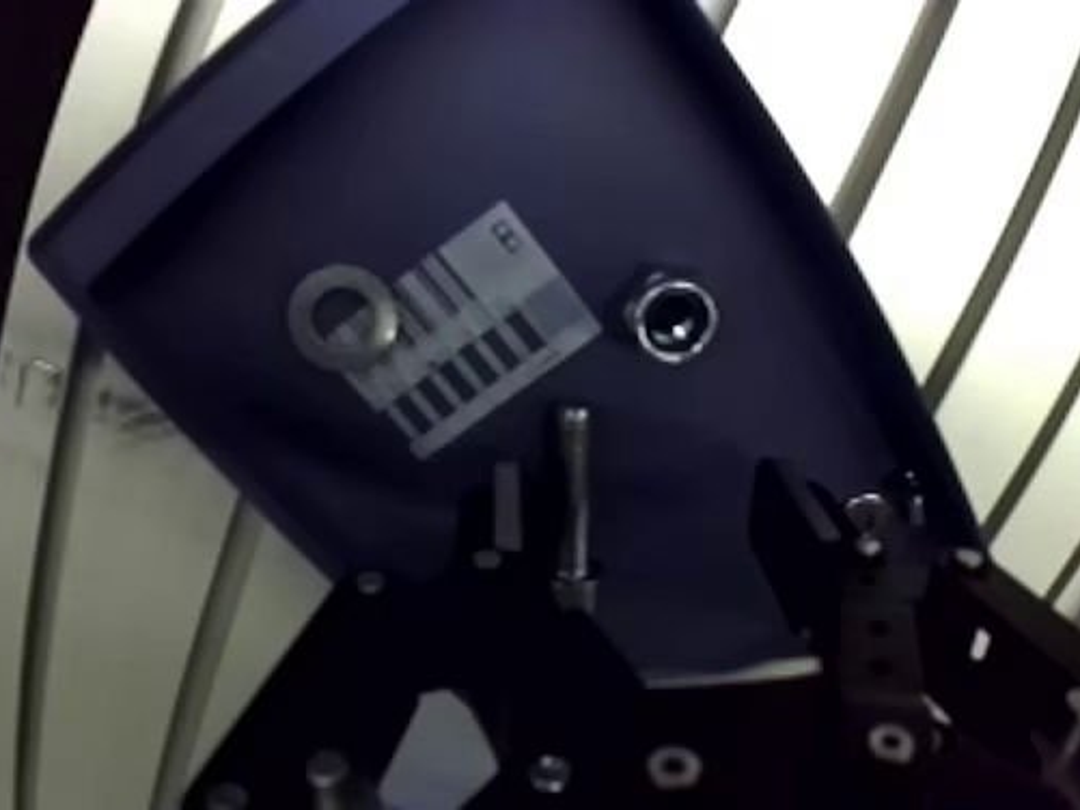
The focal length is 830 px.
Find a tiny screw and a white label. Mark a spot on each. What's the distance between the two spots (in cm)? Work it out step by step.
Tiny screw: at (548, 770), depth ≈ 9.0 cm
White label: at (496, 319), depth ≈ 17.6 cm
Gap across the image ≈ 6.2 cm
Depth gap = 17.6 - 9.0 = 8.6 cm
Total distance = sqrt(gap across the image^2 + depth gap^2) = sqrt(6.2^2 + 8.6^2) = 10.6 cm
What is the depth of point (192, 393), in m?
0.168
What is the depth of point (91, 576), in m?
0.201
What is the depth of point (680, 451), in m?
0.192
